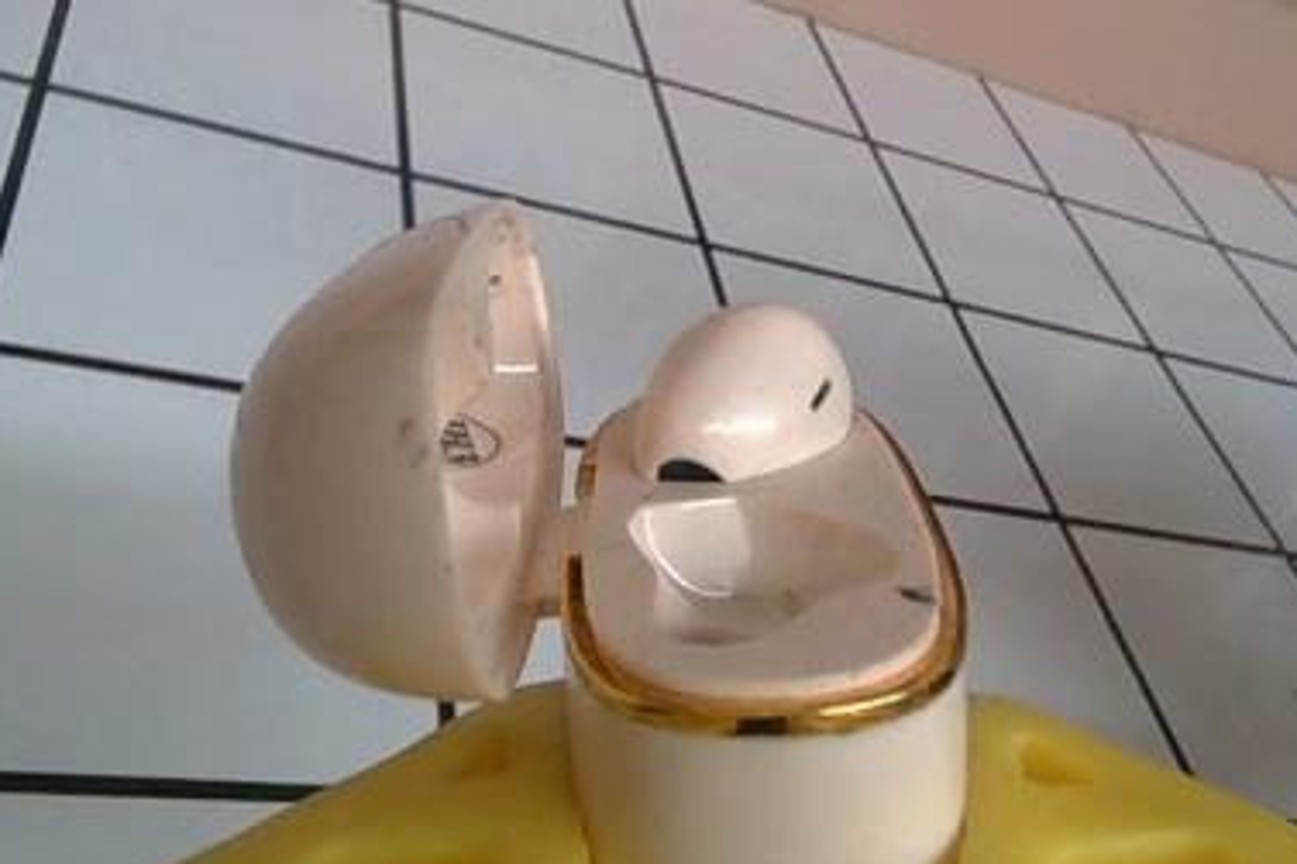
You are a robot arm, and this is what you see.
Which one's nearer, the earbud or the lid at (397,445)?
A. the lid B. the earbud
=> A.
